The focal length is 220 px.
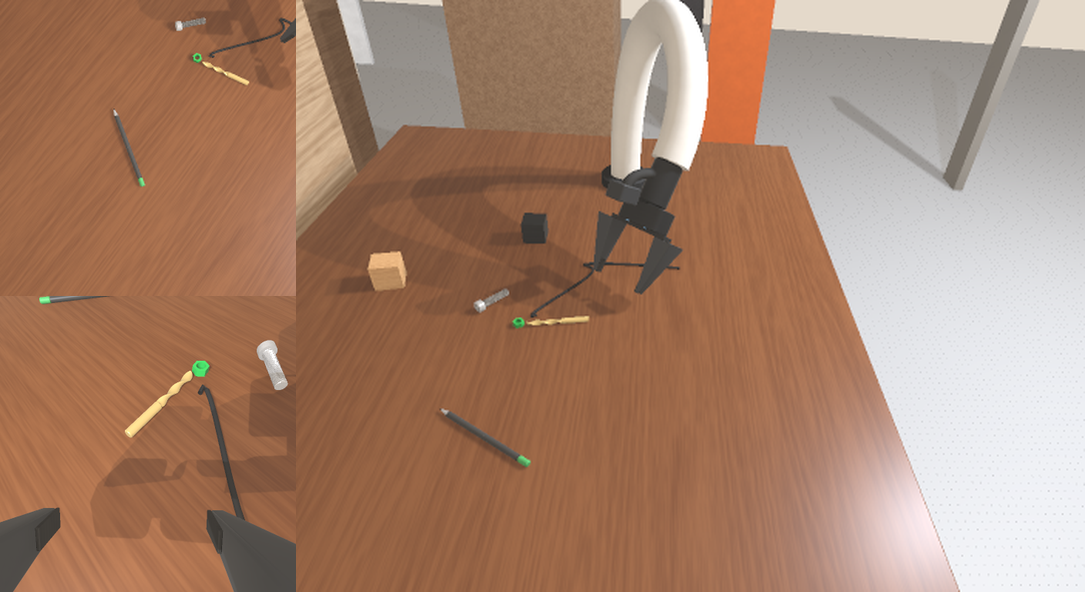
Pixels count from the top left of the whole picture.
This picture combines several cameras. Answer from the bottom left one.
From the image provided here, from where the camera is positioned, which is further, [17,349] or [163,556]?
[17,349]

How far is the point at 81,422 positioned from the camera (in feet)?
0.575

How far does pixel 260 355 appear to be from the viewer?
0.194 meters

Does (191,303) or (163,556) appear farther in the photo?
(191,303)

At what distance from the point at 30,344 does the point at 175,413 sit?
0.178 metres

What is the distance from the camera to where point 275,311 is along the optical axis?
0.237 m

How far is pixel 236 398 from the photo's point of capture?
0.583 ft

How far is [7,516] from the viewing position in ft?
0.460

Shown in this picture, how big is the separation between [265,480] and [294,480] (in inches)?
0.74

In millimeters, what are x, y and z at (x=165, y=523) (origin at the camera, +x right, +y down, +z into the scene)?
(11, 48, 132)

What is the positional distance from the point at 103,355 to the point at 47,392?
0.216 ft

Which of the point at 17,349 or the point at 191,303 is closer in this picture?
the point at 17,349

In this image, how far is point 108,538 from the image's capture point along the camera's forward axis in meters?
0.130

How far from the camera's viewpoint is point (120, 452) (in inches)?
6.25

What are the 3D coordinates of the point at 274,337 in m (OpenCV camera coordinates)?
(0.127, -0.108, 0.215)

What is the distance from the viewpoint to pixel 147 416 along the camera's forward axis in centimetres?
16.6

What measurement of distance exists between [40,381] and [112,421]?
0.286ft
